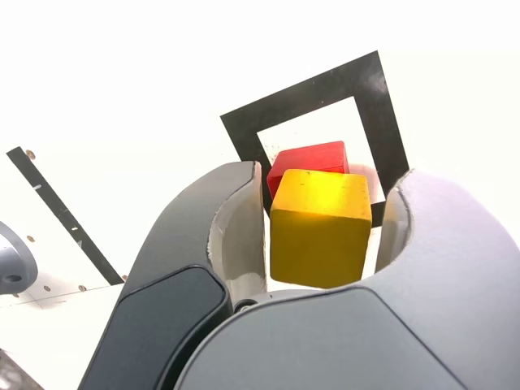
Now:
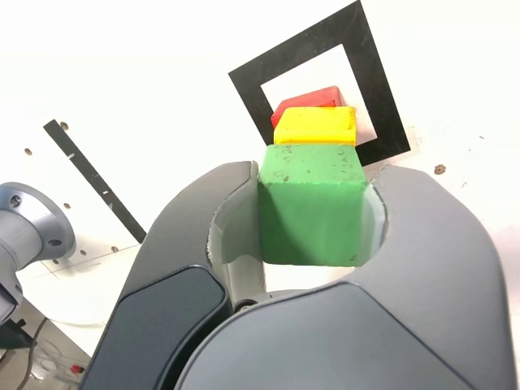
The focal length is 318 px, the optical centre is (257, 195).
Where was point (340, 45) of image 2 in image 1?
[351, 98]
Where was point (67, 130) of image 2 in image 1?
[33, 159]
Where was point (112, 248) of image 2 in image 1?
[80, 287]
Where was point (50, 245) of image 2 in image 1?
[9, 281]
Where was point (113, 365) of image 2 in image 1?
on the gripper
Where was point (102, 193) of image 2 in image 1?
[71, 230]
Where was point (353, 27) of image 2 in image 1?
[368, 79]
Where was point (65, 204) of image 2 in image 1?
[28, 236]
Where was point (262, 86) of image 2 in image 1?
[259, 134]
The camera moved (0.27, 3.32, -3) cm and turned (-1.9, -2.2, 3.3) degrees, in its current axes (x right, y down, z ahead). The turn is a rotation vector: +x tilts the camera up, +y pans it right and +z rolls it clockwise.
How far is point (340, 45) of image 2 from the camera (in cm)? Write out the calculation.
Same point in image 1: (351, 98)
Lens distortion: small
Without the rotation = (351, 98) rotated by (1.9, 2.2, -3.3) degrees = (359, 79)
Shift in y = 79 - 45 = 34 px
Pixels from centre = 79 - 195 = -116 px
Depth = (focal length * move down - pixels from centre * move ahead) / shift = (318 * 3.32 - (-116) * (-3)) / 34 = (1055.76 - 348) / 34 = 707.76 / 34 = 20.8 cm
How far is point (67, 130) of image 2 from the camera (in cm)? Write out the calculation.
Same point in image 1: (33, 159)
Lens distortion: small
Without the rotation = (33, 159) rotated by (1.9, 2.2, -3.3) degrees = (48, 162)
Shift in y = 162 - 130 = 32 px
Pixels from centre = 162 - 195 = -33 px
Depth = (focal length * move down - pixels from centre * move ahead) / shift = (318 * 3.32 - (-33) * (-3)) / 32 = (1055.76 - 99) / 32 = 956.76 / 32 = 29.9 cm
